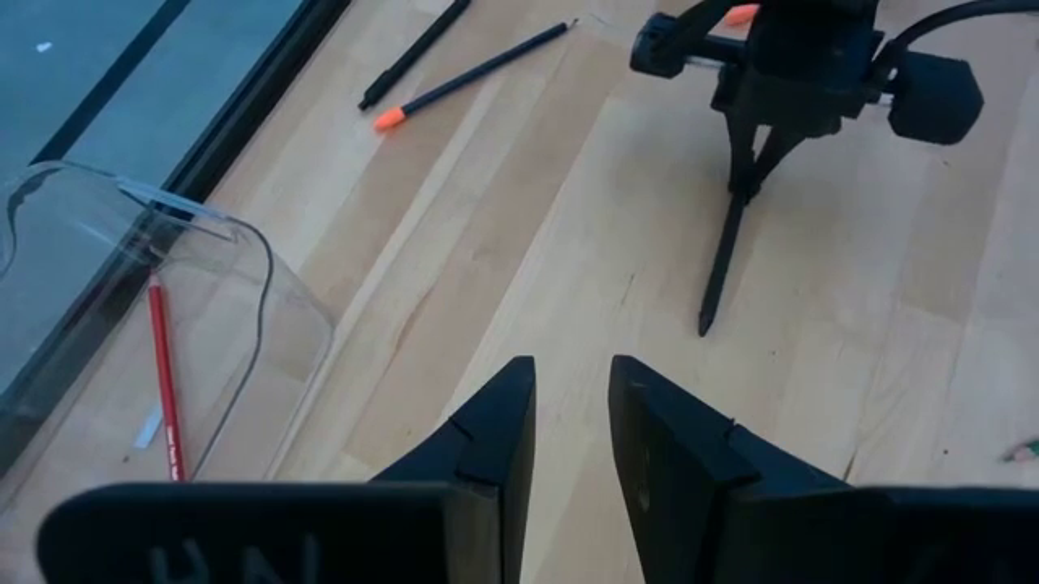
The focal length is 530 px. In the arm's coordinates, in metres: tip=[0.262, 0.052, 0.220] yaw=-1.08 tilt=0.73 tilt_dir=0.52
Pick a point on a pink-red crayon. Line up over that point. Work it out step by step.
Pink-red crayon: pixel (159, 365)
Spot straight below the gripper: (550, 467)
Error right in the image ≈ -0.262 m
Error up in the image ≈ 0.064 m
Image right, in the arm's axes = (cos(yaw), sin(yaw)) = (cos(-1.08), sin(-1.08)) = (0.471, -0.882)
Image up, in the arm's axes = (-sin(yaw), cos(yaw)) = (0.882, 0.471)
Move = error right × image right + error up × image up = -0.262 × (0.471, -0.882) + 0.064 × (0.882, 0.471) = (-0.067, 0.261) m
Target = tip + move = (0.262, 0.052) + (-0.067, 0.261) = (0.195, 0.313) m
Distance to move = √((-0.067)² + 0.261²) = 0.269 m
Lined up before the move (within 0.02 m)? 0.269 ≥ 0.02, so no
